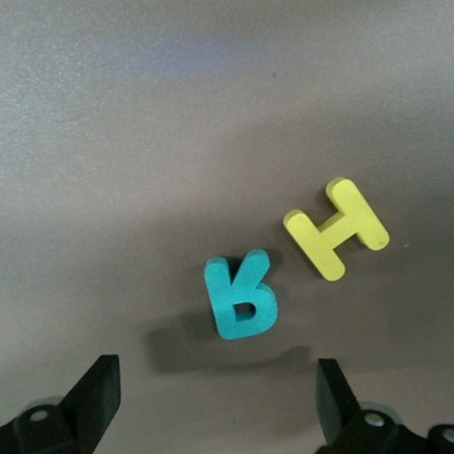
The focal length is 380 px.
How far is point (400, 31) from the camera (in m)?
0.130
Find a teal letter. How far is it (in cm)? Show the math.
Pixel: (240, 296)
Opposite edges: (210, 301), (270, 289)
Apparent span = sqrt((270 - 210)**2 + (301 - 289)**2) = 61 px
Physical span ~ 2.4 cm
Distance from the camera = focal length * physical span / apparent span = 380 * 2.4 / 61 = 15.0 cm
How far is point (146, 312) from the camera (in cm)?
15.9
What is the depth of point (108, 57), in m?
0.130
